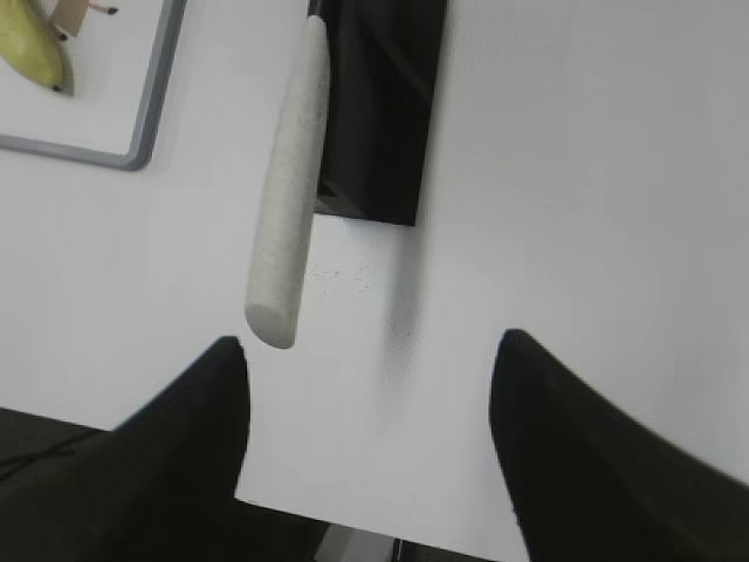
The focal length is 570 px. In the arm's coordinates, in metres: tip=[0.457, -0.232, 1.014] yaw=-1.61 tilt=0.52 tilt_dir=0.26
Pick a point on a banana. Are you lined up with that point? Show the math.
Banana: at (29, 49)
Where the gripper would land: (430, 326)
Offset right in the picture ≈ -0.254 m
Offset up in the picture ≈ 0.180 m
Picture right, in the arm's axes = (cos(yaw), sin(yaw)) = (cos(-1.61), sin(-1.61)) = (-0.039, -0.999)
Picture up, in the arm's axes = (-sin(yaw), cos(yaw)) = (0.999, -0.039)
Move = offset right × picture right + offset up × picture up = -0.254 × (-0.039, -0.999) + 0.180 × (0.999, -0.039) = (0.190, 0.247) m
Goal = tip + move = (0.457, -0.232) + (0.190, 0.247) = (0.647, 0.015) m
Length of the move = √(0.190² + 0.247²) = 0.312 m
Lined up (within 0.02 m)? 0.312 ≥ 0.02, so no
